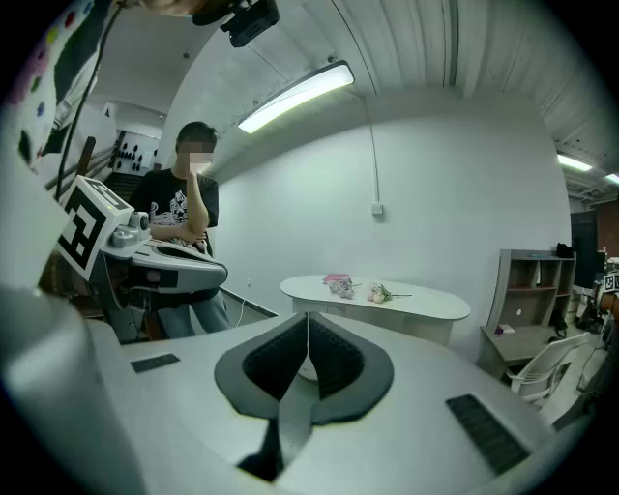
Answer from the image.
* **more remote of the surface at [301, 132] and the table at [426, 302]:** The surface at [301, 132]
